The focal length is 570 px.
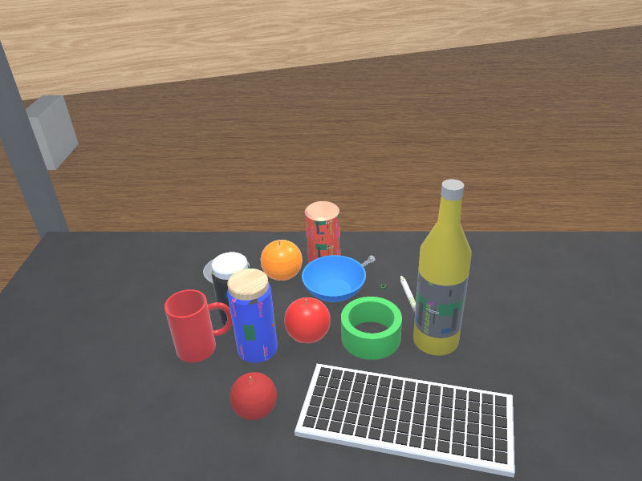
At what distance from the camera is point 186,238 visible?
123.6 cm

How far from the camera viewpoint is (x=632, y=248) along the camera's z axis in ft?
3.766

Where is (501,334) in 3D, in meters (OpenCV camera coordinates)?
(0.305, 0.160, 0.971)

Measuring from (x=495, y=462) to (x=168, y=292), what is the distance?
0.649 m

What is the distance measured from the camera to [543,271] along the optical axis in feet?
3.611

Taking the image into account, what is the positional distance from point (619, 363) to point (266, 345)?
1.847 ft

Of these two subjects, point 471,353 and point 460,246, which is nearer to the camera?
point 460,246

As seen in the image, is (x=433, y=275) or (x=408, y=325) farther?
(x=408, y=325)

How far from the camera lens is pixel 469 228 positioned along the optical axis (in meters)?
2.487

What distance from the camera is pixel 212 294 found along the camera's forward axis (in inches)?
42.65

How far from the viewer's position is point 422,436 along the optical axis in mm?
800

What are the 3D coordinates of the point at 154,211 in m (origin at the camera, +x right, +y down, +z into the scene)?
(-0.785, -0.138, 2.702)

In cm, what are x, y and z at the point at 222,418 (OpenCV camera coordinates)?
(-14.6, 26.6, 85.4)

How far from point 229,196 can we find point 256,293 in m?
1.987

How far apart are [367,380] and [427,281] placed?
0.582 feet

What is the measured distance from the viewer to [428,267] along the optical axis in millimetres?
846

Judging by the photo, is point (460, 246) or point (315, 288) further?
point (315, 288)

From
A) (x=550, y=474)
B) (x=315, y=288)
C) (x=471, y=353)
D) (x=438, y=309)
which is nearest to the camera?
(x=550, y=474)

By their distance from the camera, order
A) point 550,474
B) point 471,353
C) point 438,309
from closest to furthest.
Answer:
point 550,474
point 438,309
point 471,353

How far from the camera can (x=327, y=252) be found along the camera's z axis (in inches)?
43.46

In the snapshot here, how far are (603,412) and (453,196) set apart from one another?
390 millimetres

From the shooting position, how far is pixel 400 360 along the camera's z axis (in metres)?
0.933

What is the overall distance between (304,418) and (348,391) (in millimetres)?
79
